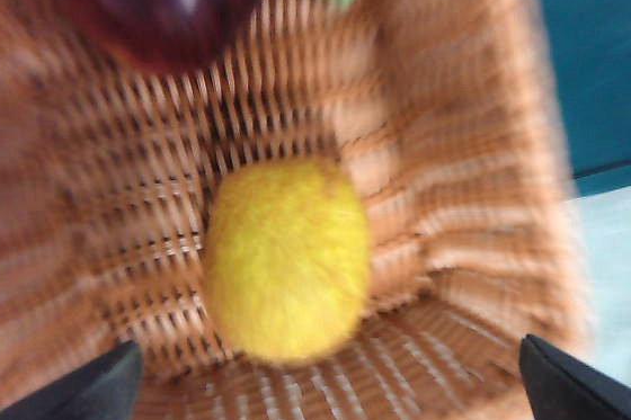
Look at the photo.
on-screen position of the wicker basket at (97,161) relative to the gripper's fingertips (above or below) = Above.
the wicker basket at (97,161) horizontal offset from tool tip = 8 cm left.
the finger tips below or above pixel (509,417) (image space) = Above.
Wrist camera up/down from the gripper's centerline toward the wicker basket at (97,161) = Up.
